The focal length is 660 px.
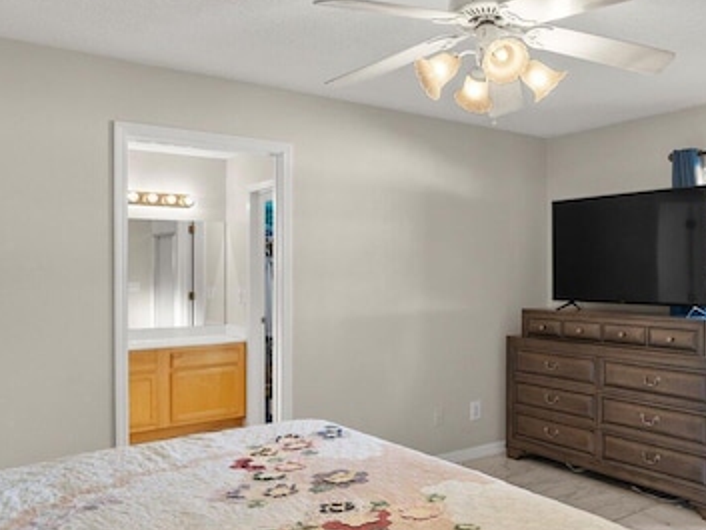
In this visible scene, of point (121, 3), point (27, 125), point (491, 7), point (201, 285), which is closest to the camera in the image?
point (491, 7)

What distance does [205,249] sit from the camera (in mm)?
5982

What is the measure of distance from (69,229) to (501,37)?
2391 mm

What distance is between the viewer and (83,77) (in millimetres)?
3551

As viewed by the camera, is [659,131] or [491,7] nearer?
[491,7]

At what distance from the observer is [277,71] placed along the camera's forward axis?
3.69 meters

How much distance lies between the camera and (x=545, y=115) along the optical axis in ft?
14.3

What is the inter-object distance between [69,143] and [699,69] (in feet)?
10.5

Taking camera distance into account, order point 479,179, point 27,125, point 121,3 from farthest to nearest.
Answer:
1. point 479,179
2. point 27,125
3. point 121,3

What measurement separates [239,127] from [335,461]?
2232 millimetres

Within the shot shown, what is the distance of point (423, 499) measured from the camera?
1.93m

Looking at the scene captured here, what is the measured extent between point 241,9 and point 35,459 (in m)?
2.30

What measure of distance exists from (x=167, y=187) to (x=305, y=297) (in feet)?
7.28

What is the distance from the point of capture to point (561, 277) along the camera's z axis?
4636 mm

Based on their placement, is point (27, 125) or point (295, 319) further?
point (295, 319)

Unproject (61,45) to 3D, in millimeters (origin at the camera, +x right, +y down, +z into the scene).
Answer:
(-1351, -1042, 3441)

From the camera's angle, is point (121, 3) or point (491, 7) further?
point (121, 3)

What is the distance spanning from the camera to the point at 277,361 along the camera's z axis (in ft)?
13.3

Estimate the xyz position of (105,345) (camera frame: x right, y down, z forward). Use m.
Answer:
(-1.22, 0.41, 3.59)

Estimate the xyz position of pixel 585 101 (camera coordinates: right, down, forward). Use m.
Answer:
(1.44, -1.02, 3.94)

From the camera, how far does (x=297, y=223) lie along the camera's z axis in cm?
409

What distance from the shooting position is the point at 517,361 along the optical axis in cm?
471

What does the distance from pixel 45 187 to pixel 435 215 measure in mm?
2327
